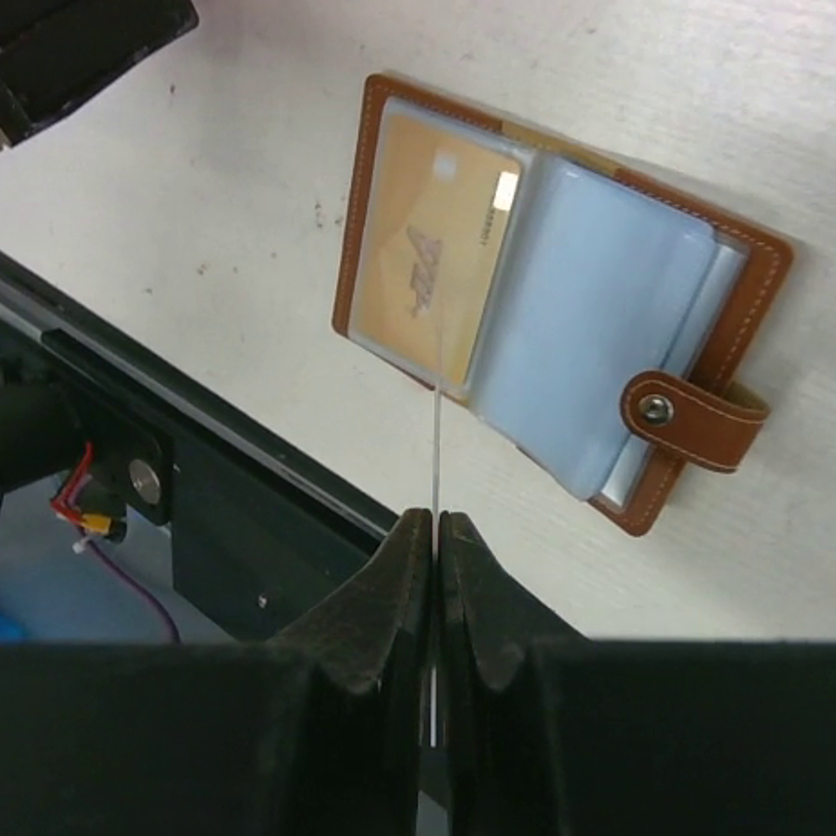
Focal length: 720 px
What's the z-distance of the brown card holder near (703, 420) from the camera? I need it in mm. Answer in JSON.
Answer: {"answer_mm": 195}
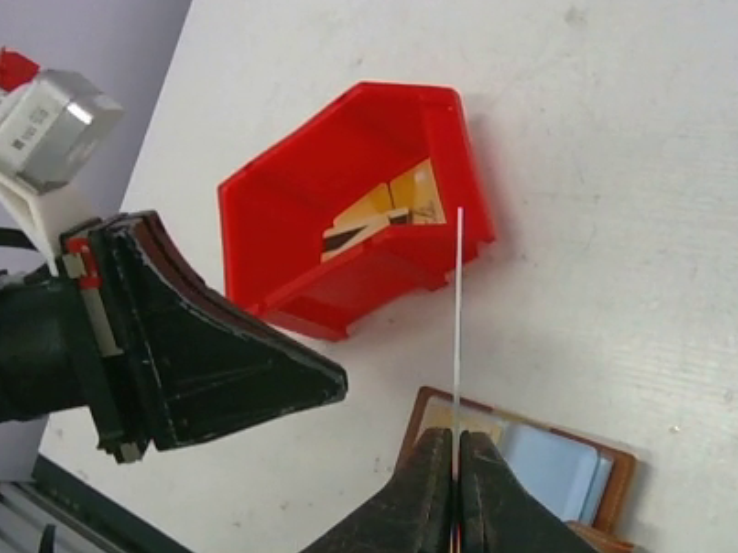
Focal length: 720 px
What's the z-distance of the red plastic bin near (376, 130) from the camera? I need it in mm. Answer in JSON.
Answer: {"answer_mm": 483}
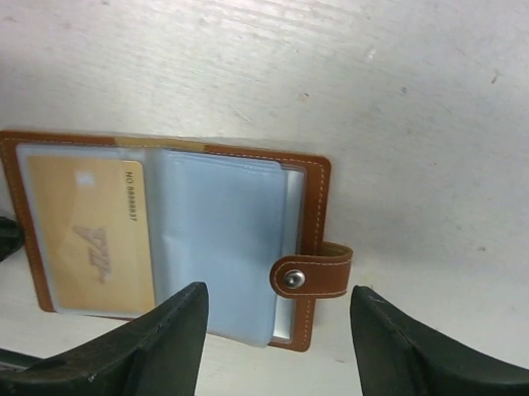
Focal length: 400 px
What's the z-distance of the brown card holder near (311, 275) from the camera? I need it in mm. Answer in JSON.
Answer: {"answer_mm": 177}
